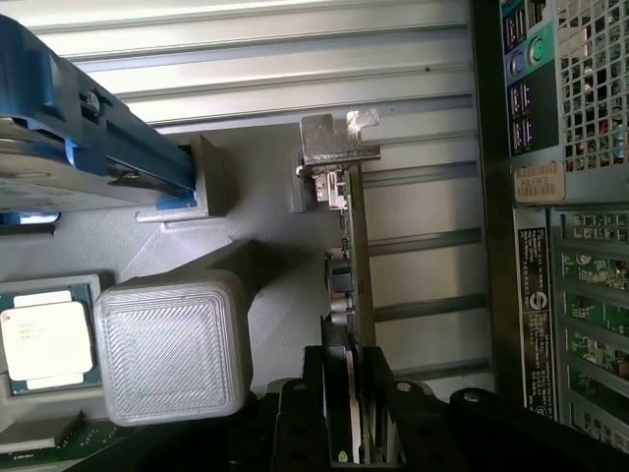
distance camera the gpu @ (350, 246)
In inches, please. Approximately 5.5 inches
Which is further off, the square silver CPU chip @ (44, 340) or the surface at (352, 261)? The square silver CPU chip @ (44, 340)
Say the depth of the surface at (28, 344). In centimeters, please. Approximately 19.4 centimeters
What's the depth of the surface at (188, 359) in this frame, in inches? Approximately 3.0 inches
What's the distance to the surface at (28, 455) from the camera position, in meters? Approximately 0.190 meters
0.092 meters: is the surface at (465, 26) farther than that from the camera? Yes
